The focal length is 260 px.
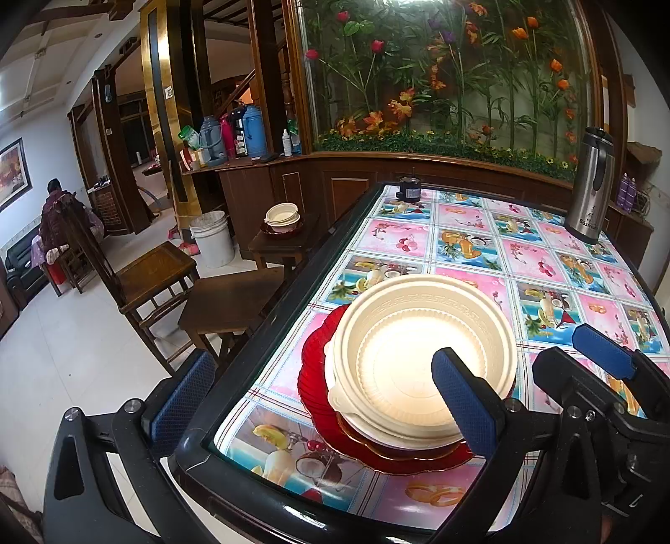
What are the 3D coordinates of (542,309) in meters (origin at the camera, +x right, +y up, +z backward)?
(0.330, -0.053, -0.281)

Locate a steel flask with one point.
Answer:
[591,188]

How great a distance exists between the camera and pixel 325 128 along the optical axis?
1379mm

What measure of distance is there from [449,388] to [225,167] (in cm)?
172.0

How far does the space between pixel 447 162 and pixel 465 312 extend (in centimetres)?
123.3

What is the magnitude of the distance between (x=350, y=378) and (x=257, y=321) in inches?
8.35

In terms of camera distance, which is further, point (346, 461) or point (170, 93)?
point (170, 93)

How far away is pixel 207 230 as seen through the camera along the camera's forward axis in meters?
1.73

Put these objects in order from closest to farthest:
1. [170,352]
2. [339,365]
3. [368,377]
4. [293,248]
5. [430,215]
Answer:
[339,365], [368,377], [430,215], [293,248], [170,352]

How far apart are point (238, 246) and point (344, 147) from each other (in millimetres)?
1041

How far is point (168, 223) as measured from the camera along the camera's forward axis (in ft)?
9.78

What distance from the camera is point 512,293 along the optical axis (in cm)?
31.9

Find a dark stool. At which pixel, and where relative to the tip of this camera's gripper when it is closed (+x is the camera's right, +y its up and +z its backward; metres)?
(277, 246), offset (-0.186, 0.152, -0.936)

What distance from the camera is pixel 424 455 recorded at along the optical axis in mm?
149

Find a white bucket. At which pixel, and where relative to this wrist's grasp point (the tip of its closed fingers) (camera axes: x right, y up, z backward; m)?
(211, 242), offset (-0.820, 0.268, -1.654)

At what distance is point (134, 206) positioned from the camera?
2.79m

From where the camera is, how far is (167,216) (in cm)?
321.1

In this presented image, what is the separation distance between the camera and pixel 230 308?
2.608 ft

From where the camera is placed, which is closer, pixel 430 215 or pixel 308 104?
pixel 430 215

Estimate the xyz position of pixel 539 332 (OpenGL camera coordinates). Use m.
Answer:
(0.296, -0.079, -0.252)
